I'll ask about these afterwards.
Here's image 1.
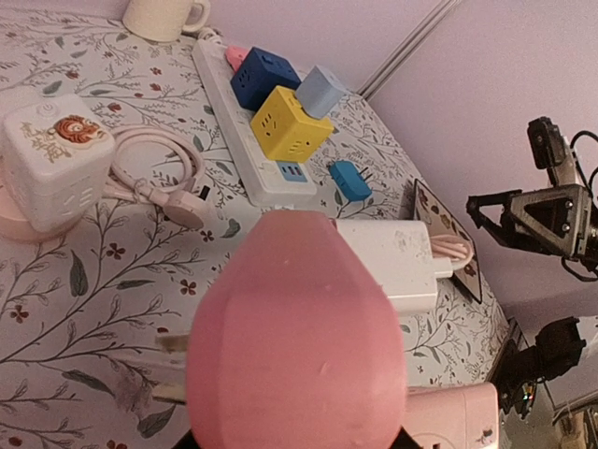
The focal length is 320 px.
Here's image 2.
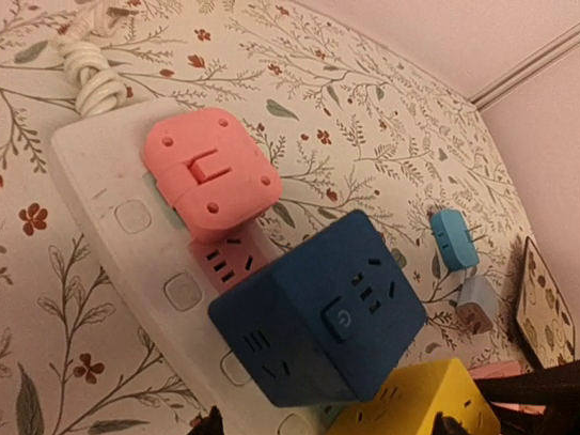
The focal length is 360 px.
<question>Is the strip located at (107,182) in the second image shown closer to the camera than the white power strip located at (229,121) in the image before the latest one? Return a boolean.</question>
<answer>true</answer>
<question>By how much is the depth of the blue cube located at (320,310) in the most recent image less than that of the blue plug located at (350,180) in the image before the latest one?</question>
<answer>13.1 in</answer>
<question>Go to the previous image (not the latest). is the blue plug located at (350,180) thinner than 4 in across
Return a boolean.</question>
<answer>true</answer>
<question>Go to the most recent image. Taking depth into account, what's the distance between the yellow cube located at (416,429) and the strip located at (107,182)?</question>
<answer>around 6.7 in</answer>
